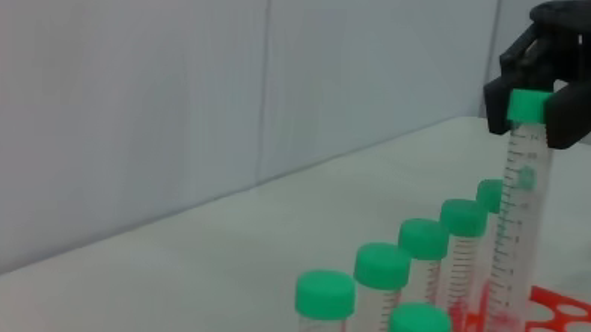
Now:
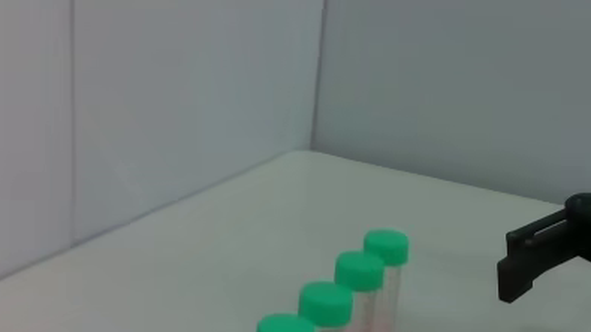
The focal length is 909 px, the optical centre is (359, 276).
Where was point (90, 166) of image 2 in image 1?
[276, 113]
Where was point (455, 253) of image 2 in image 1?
out of view
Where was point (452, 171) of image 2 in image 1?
out of view
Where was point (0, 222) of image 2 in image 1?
[198, 155]
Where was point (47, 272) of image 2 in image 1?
[233, 203]
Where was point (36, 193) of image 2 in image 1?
[229, 133]
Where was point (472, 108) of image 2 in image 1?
out of view
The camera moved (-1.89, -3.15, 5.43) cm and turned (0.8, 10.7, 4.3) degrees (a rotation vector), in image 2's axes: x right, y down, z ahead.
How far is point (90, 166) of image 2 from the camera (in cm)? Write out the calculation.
Same point in image 1: (276, 113)
Lens distortion: small
Corrected for the turn = (276, 113) rotated by (-0.8, -10.7, -4.3) degrees = (88, 134)
Parallax in y = 134 - 166 = -32 px
Pixels from centre = 134 - 276 = -142 px
Depth = (focal length * move down - pixels from centre * move ahead) / parallax = (909 * (-3.15) - (-142) * 5.43) / (-32) = (-2863.35 - (-771.06)) / (-32) = -2092.29 / (-32) = 65.4 cm
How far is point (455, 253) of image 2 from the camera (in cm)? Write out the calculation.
Same point in image 1: out of view, so can't triangulate
Depth by eye: about 75.1 cm
